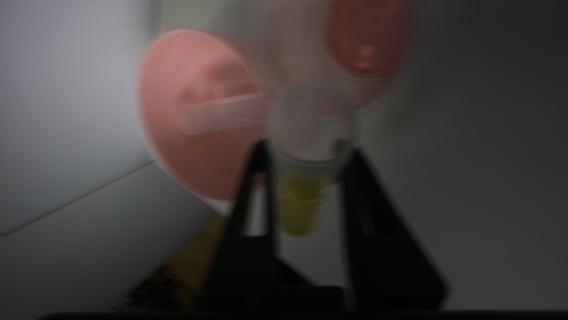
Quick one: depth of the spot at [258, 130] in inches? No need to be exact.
12 inches
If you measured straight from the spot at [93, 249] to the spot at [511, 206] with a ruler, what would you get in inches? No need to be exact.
21 inches
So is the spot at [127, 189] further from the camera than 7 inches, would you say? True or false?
true
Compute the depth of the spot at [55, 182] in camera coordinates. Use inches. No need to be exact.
12 inches
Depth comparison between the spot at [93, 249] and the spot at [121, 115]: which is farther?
the spot at [93, 249]
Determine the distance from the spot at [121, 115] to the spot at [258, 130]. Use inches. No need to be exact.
7 inches
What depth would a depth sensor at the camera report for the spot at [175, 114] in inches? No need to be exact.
12 inches
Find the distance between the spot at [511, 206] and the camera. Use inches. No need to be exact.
9 inches
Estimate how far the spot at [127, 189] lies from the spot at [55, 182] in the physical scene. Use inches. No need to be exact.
5 inches
